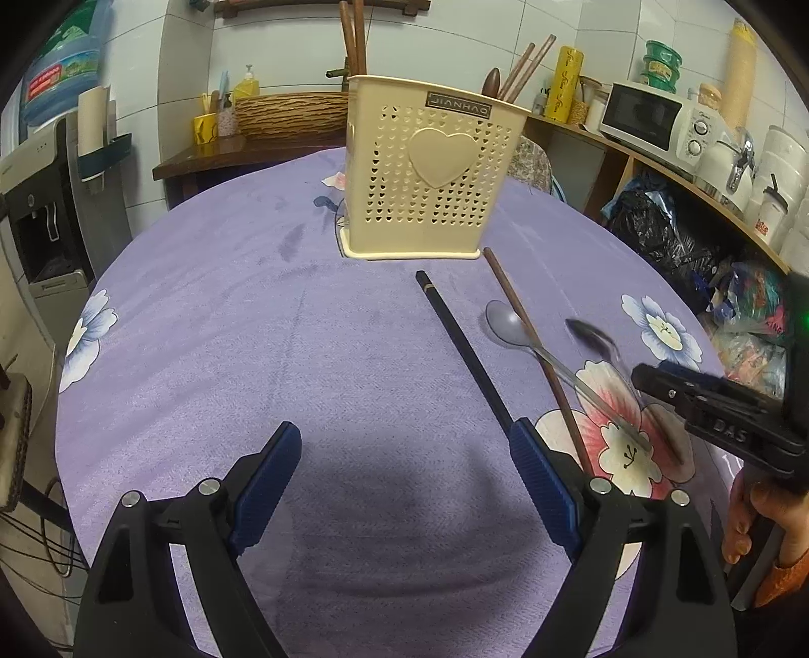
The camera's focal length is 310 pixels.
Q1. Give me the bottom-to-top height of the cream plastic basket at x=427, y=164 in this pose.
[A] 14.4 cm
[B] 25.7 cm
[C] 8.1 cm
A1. A

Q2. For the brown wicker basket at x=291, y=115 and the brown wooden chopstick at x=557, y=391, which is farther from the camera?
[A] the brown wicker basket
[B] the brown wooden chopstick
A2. A

